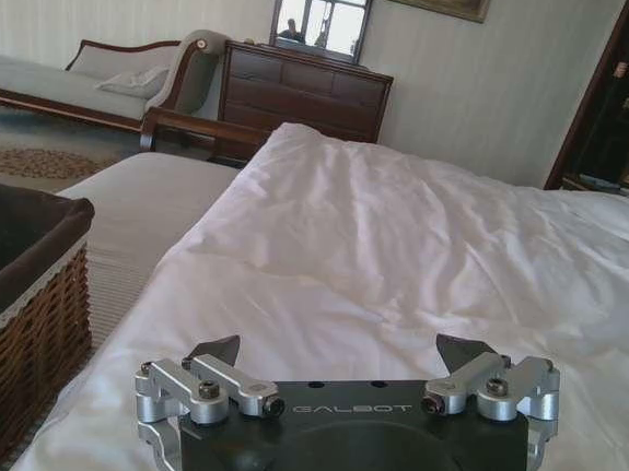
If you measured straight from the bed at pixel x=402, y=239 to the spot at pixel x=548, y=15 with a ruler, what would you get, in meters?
Just about 3.32 meters.
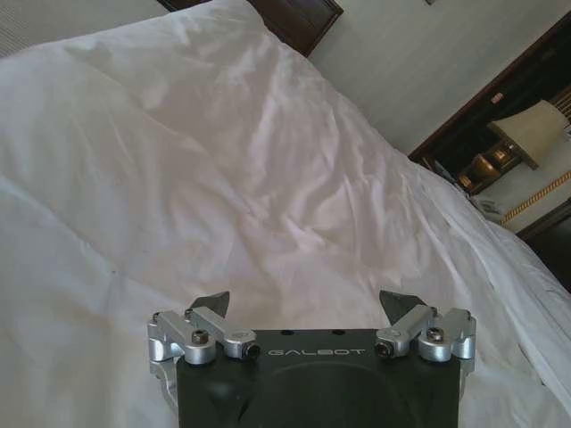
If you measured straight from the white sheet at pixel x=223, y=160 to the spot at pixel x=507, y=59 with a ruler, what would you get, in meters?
Just about 3.73 meters.
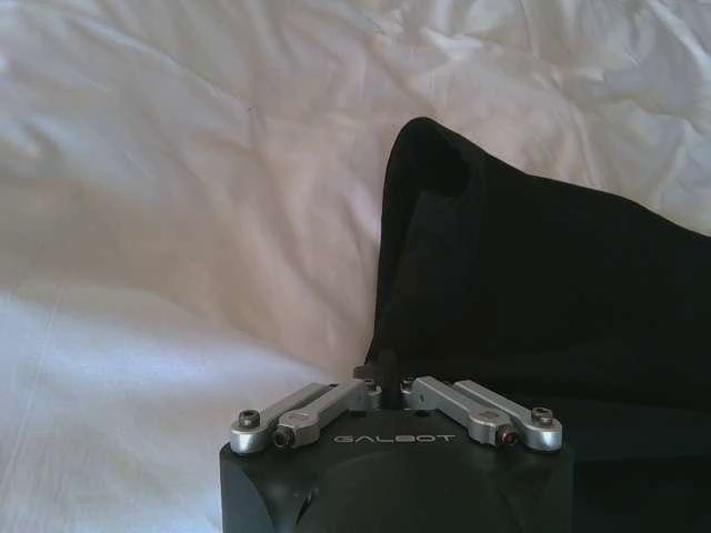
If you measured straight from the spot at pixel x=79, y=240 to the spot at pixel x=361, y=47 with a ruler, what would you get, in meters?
Just about 0.30 meters.
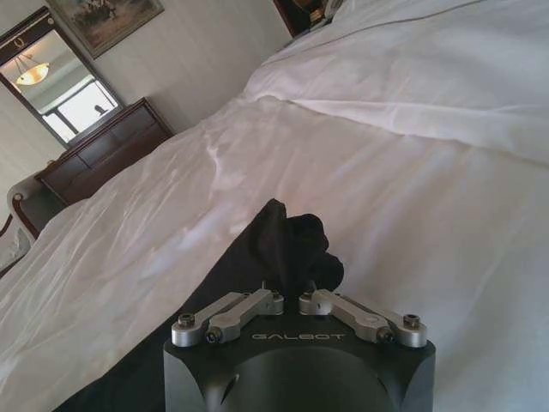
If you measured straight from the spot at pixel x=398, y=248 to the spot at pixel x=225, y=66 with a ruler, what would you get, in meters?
Just about 3.50 meters.
